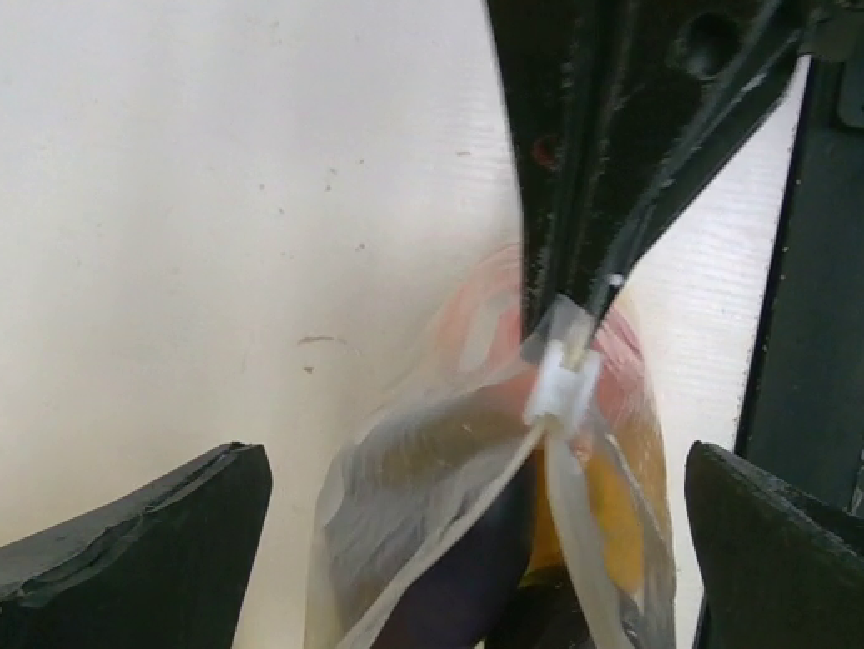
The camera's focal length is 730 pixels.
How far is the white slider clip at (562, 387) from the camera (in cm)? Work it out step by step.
Physical span ≈ 1.1 cm
Edges: (537, 379), (593, 398)
Span in the image = √((593 − 537)² + (398 − 379)²) = 59 px
Distance from the camera = focal length × physical span ÷ span in the image = 730 × 1.1 ÷ 59 = 13.6 cm
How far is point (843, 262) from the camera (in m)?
0.384
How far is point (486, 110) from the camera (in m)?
0.381
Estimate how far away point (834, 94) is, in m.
0.377
